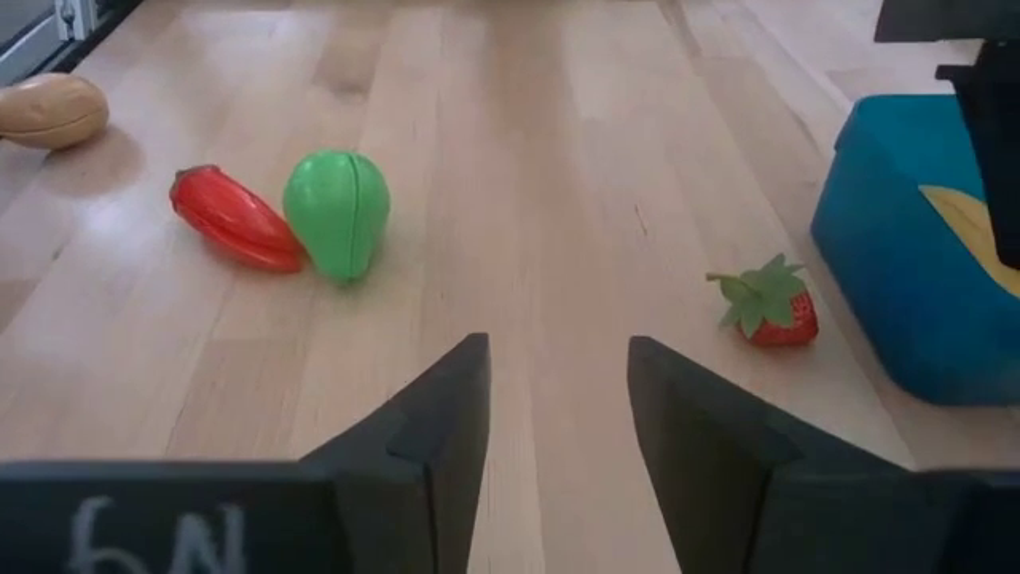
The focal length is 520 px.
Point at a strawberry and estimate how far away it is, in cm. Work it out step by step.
Pixel: (767, 294)
Opposite edges: (724, 317), (808, 294)
Apparent size = sqrt((808 - 724)**2 + (317 - 294)**2) = 87 px
Real size ~ 3.5 cm
Depth = focal length * real size / apparent size = 520 * 3.5 / 87 = 20.9 cm
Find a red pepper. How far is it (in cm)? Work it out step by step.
Pixel: (217, 206)
Opposite edges: (177, 176), (299, 268)
Apparent size = sqrt((299 - 177)**2 + (268 - 176)**2) = 153 px
Real size ~ 8.0 cm
Depth = focal length * real size / apparent size = 520 * 8.0 / 153 = 27.2 cm
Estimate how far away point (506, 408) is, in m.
0.209
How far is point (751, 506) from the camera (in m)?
0.063
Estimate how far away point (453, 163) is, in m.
0.314
